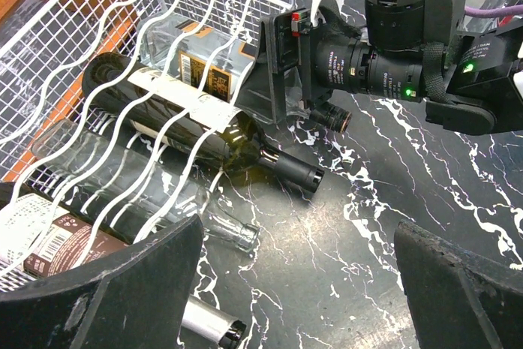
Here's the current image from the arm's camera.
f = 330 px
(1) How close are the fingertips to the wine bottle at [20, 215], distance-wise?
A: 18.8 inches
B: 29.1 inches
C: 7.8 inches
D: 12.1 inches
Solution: D: 12.1 inches
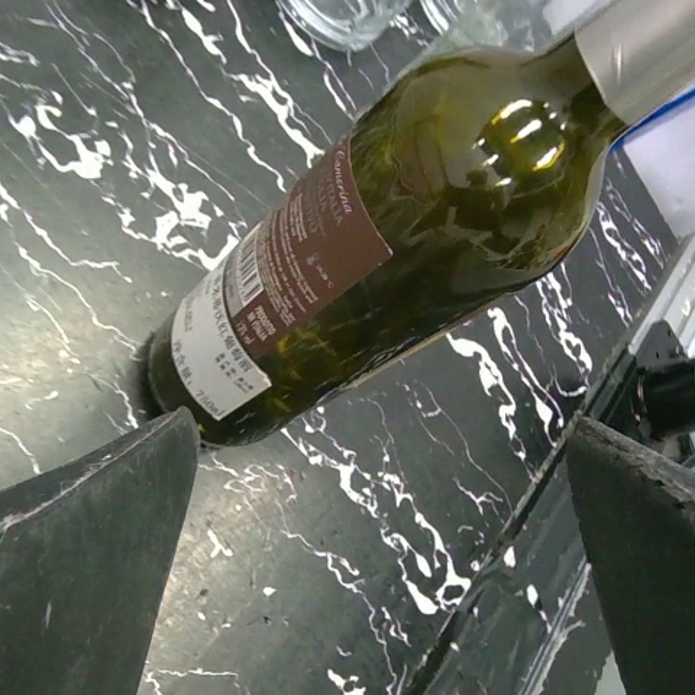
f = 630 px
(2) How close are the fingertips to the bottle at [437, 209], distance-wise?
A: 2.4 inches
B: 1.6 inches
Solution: A: 2.4 inches
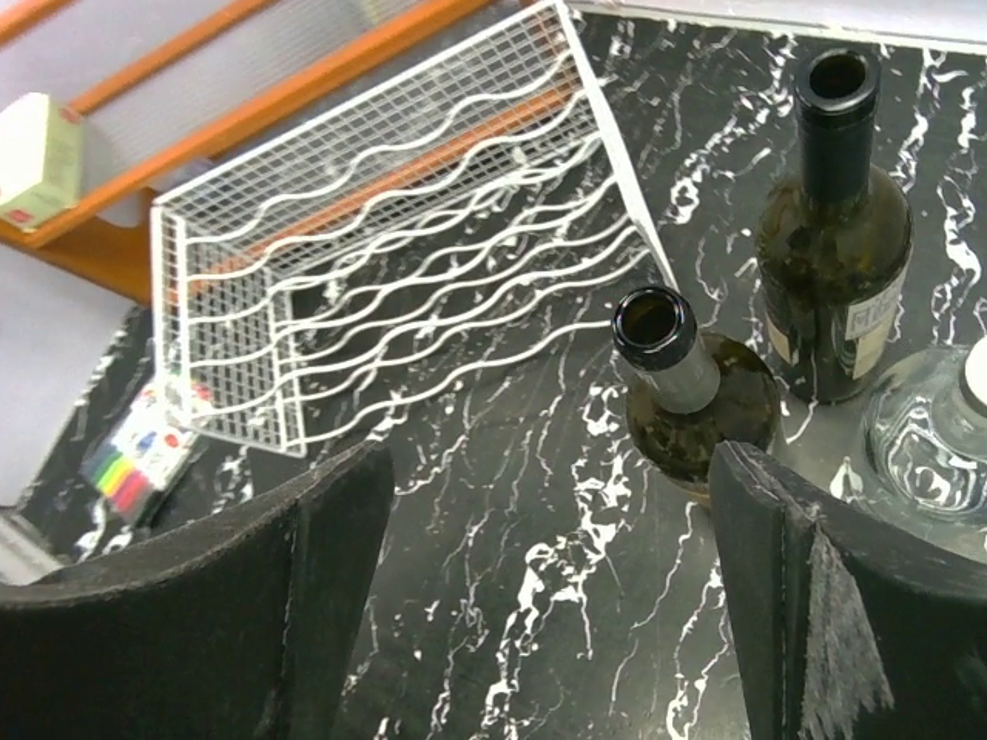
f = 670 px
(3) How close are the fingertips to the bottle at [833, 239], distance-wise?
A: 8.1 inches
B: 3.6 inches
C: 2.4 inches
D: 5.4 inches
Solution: A: 8.1 inches
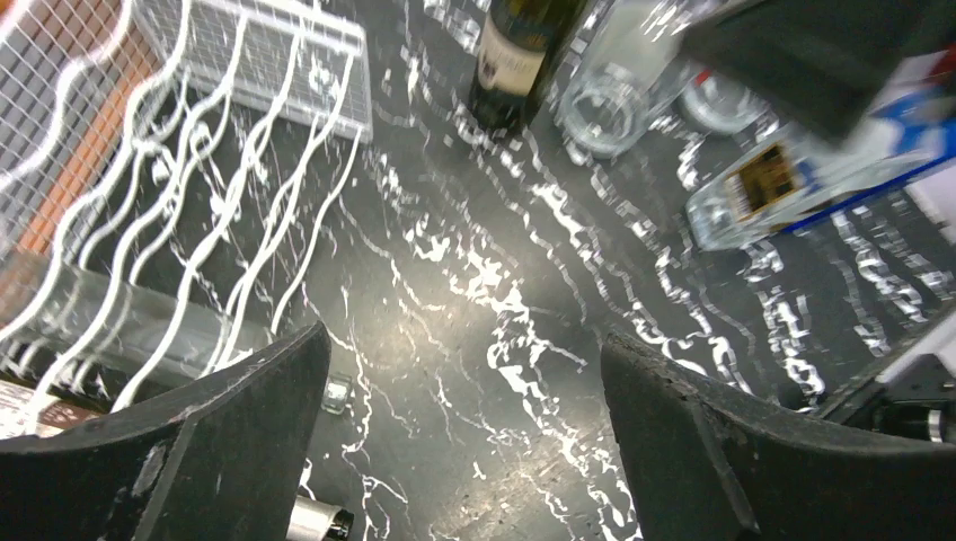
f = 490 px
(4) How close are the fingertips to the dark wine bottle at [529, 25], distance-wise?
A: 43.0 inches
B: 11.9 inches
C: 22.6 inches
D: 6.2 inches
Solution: B: 11.9 inches
